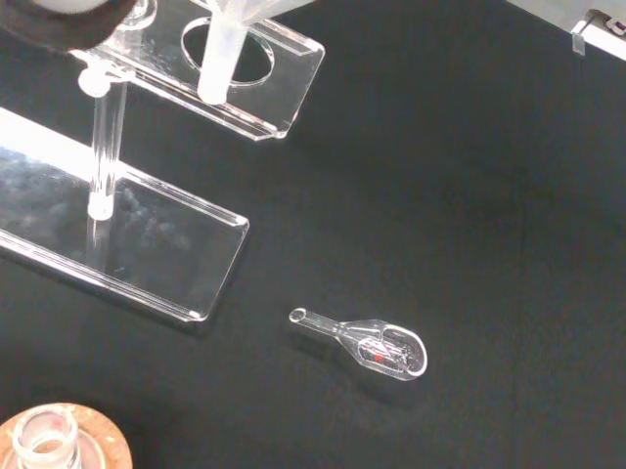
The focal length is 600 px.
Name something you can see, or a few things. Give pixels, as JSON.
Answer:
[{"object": "small clear glass scoop", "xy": [377, 346]}]

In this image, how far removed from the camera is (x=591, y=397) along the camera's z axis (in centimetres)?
49.8

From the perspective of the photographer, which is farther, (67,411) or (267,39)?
(267,39)

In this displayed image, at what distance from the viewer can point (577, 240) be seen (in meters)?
0.597

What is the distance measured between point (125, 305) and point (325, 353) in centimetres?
14.3

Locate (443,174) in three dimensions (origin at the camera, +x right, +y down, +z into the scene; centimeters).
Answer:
(12.4, -6.0, 58.2)

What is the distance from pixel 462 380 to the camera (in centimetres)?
46.3

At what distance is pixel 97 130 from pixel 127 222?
95mm

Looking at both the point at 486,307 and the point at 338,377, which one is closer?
the point at 338,377

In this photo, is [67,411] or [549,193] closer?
[67,411]

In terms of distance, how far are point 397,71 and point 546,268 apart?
0.843 feet

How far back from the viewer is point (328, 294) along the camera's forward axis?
0.462 m

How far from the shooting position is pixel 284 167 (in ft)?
1.695

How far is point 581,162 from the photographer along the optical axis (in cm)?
67.0

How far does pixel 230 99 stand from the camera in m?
0.281

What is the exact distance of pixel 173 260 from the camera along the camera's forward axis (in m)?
0.431

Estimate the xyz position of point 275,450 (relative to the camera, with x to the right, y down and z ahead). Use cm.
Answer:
(-2.6, 13.9, 38.5)

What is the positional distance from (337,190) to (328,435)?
0.213m
